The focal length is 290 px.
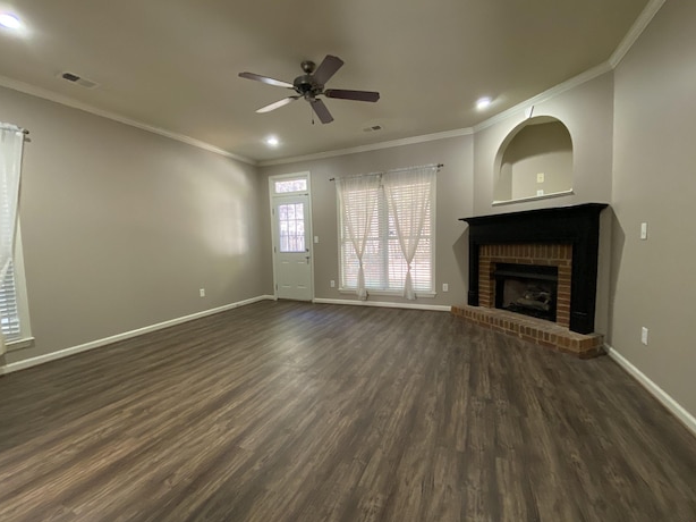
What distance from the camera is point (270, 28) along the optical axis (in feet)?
7.17

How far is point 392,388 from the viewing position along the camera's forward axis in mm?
2246

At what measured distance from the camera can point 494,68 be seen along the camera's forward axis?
2.73 m

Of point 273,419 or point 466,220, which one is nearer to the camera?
point 273,419

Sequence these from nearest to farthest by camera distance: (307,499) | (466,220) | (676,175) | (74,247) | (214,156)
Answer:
(307,499)
(676,175)
(74,247)
(466,220)
(214,156)

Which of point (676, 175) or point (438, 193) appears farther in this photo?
point (438, 193)

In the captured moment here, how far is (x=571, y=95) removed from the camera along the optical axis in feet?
9.97

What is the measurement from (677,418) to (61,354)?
17.2 ft

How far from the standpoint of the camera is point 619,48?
2453 mm

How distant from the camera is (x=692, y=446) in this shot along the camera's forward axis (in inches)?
59.6

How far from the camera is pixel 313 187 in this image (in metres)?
5.36

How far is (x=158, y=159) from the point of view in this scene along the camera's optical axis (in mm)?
4022

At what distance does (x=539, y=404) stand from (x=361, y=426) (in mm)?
1252

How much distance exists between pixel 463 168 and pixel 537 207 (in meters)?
1.28

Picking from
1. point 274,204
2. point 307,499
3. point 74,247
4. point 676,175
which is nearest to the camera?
point 307,499

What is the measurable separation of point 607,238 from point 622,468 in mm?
2221

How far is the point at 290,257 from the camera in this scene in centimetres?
571

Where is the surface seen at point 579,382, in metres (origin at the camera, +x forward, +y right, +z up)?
(2.22, 1.83, -0.96)

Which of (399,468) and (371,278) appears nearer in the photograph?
(399,468)

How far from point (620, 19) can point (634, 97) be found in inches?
23.6

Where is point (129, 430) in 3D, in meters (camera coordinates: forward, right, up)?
(1.83, -1.38, -1.08)

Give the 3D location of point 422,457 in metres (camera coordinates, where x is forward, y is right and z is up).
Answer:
(1.51, 0.40, -1.05)

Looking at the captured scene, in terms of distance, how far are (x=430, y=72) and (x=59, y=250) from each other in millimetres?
4224
